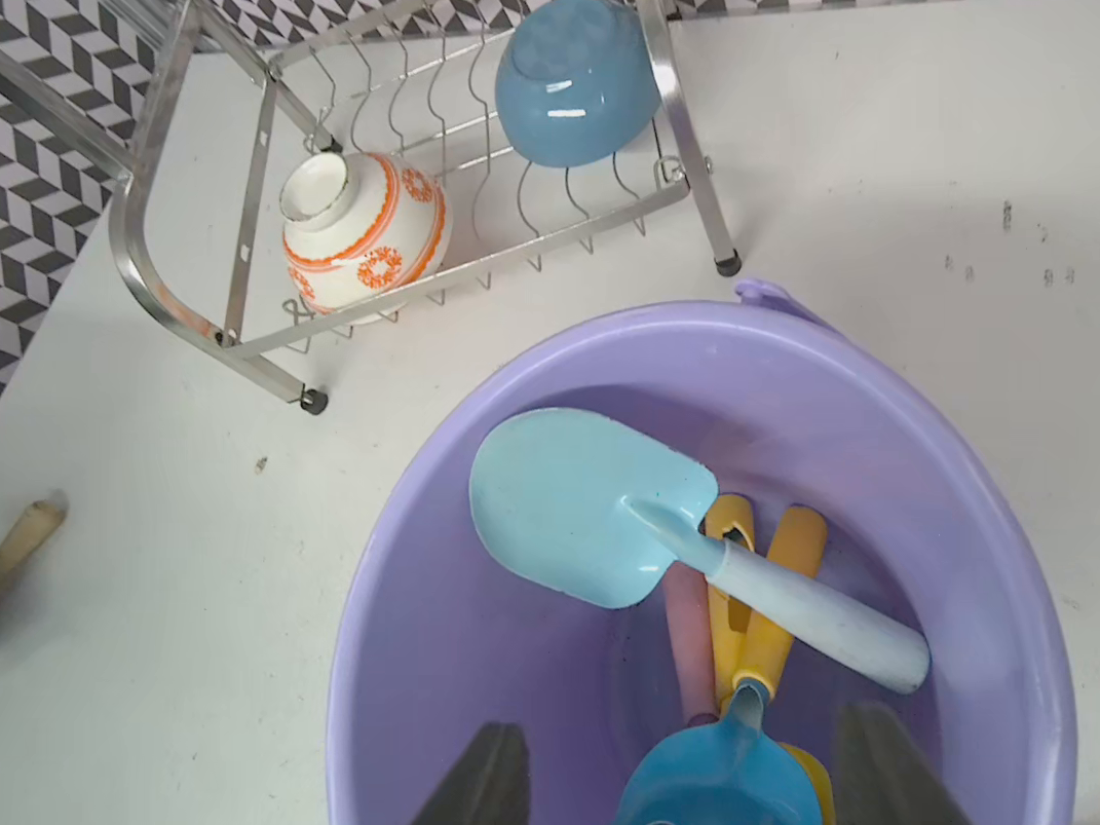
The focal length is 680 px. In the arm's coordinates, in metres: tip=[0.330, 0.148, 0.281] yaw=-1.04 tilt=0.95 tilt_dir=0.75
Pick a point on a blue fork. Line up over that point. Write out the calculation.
Blue fork: at (715, 783)
Spot straight below the gripper: (802, 723)
Offset right in the image ≈ -0.024 m
Offset up in the image ≈ -0.016 m
Image right, in the arm's axes = (cos(yaw), sin(yaw)) = (cos(-1.04), sin(-1.04)) = (0.506, -0.862)
Image up, in the arm's axes = (-sin(yaw), cos(yaw)) = (0.862, 0.506)
Move = offset right * image right + offset up * image up = -0.024 * (0.506, -0.862) + (-0.016) * (0.862, 0.506) = (-0.026, 0.013) m
Goal = tip + move = (0.330, 0.148) + (-0.026, 0.013) = (0.304, 0.161) m
Distance to move = sqrt((-0.026)^2 + 0.013^2) = 0.029 m
Lined up already (within 0.02 m)? 0.029 >= 0.02, so no
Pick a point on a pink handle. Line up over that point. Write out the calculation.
Pink handle: at (689, 642)
Spot straight below the gripper: (802, 723)
Offset right in the image ≈ -0.043 m
Offset up in the image ≈ 0.030 m
Image right, in the arm's axes = (cos(yaw), sin(yaw)) = (cos(-1.04), sin(-1.04)) = (0.506, -0.862)
Image up, in the arm's axes = (-sin(yaw), cos(yaw)) = (0.862, 0.506)
Move = offset right * image right + offset up * image up = -0.043 * (0.506, -0.862) + 0.030 * (0.862, 0.506) = (0.004, 0.052) m
Goal = tip + move = (0.330, 0.148) + (0.004, 0.052) = (0.334, 0.200) m
Distance to move = sqrt(0.004^2 + 0.052^2) = 0.052 m
Lined up already (within 0.02 m)? 0.052 >= 0.02, so no
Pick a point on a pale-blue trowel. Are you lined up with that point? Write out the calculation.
Pale-blue trowel: at (579, 502)
Spot straight below the gripper: (802, 723)
Offset right in the image ≈ -0.065 m
Offset up in the image ≈ 0.069 m
Image right, in the arm's axes = (cos(yaw), sin(yaw)) = (cos(-1.04), sin(-1.04)) = (0.506, -0.862)
Image up, in the arm's axes = (-sin(yaw), cos(yaw)) = (0.862, 0.506)
Move = offset right * image right + offset up * image up = -0.065 * (0.506, -0.862) + 0.069 * (0.862, 0.506) = (0.027, 0.091) m
Goal = tip + move = (0.330, 0.148) + (0.027, 0.091) = (0.357, 0.239) m
Distance to move = sqrt(0.027^2 + 0.091^2) = 0.095 m
Lined up (within 0.02 m)? 0.095 >= 0.02, so no
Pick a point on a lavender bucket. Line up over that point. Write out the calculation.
Lavender bucket: at (429, 557)
Spot straight below the gripper: (802, 723)
Offset right in the image ≈ -0.109 m
Offset up in the image ≈ 0.047 m
Image right, in the arm's axes = (cos(yaw), sin(yaw)) = (cos(-1.04), sin(-1.04)) = (0.506, -0.862)
Image up, in the arm's axes = (-sin(yaw), cos(yaw)) = (0.862, 0.506)
Move = offset right * image right + offset up * image up = -0.109 * (0.506, -0.862) + 0.047 * (0.862, 0.506) = (-0.015, 0.118) m
Goal = tip + move = (0.330, 0.148) + (-0.015, 0.118) = (0.315, 0.266) m
Distance to move = sqrt((-0.015)^2 + 0.118^2) = 0.119 m
Lined up already (within 0.02 m)? 0.119 >= 0.02, so no
